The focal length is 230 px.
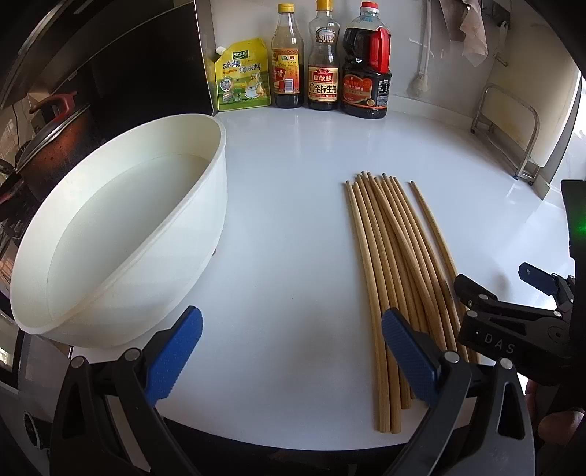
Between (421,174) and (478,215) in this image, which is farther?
(421,174)

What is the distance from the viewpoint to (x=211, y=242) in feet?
0.537

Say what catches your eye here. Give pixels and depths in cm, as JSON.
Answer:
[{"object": "white basin", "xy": [204, 234], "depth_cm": 14.4}]

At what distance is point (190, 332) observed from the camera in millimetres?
91

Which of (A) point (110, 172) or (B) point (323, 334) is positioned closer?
(B) point (323, 334)

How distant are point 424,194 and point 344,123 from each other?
212 mm

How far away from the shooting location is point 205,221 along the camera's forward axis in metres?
0.138

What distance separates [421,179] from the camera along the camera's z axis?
0.251 m

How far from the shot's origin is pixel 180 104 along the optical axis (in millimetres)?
394

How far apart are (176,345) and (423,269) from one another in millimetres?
181

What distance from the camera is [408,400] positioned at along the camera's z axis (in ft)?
0.351

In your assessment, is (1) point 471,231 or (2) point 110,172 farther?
(2) point 110,172

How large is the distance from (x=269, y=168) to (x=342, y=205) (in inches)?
4.23

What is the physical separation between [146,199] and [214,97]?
0.349 meters

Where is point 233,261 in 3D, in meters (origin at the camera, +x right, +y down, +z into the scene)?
(-0.050, 0.014, 0.184)

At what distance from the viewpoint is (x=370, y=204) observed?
21.4 centimetres

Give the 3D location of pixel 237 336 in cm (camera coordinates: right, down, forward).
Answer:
(-3.9, 6.4, 14.5)

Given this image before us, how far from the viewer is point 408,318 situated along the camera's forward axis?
142 millimetres
